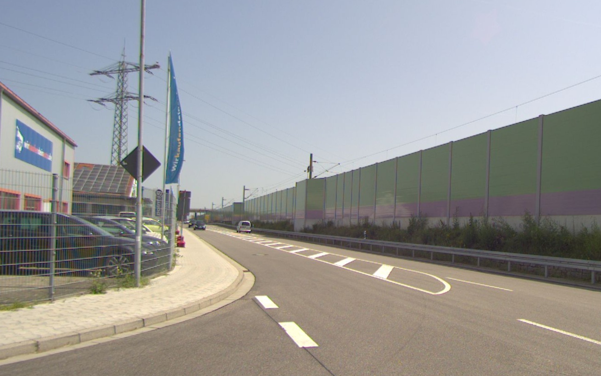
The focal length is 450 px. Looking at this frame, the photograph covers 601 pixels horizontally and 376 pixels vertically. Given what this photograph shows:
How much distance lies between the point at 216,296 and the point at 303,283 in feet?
8.65

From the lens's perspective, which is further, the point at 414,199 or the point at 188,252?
the point at 414,199

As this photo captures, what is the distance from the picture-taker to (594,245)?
1540cm

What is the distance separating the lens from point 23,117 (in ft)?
95.8

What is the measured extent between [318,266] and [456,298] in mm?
7321

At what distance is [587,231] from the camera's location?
56.1 ft

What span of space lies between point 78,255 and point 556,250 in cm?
1677

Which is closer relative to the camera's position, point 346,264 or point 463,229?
point 346,264

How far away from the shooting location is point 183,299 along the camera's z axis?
8.62 metres

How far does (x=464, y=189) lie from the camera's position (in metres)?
25.6

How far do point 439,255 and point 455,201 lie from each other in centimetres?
467

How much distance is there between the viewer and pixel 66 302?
7764mm

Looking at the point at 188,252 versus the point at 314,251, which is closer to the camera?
the point at 188,252

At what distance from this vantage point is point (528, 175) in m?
20.6

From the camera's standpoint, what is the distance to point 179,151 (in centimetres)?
1874

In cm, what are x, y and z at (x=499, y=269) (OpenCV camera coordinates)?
(788, 310, 1697)

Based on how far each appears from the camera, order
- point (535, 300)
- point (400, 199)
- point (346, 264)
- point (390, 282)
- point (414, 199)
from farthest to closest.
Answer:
1. point (400, 199)
2. point (414, 199)
3. point (346, 264)
4. point (390, 282)
5. point (535, 300)

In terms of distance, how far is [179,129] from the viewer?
18.7 m

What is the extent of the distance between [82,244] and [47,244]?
2.55ft

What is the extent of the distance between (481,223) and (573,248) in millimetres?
5661

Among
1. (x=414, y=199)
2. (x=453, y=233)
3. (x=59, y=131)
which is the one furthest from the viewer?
(x=59, y=131)

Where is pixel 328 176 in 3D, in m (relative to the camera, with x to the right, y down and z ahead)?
(3.16, -1.21, 50.11)

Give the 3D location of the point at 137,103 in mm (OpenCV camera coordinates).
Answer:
(-3348, -1676, 10067)
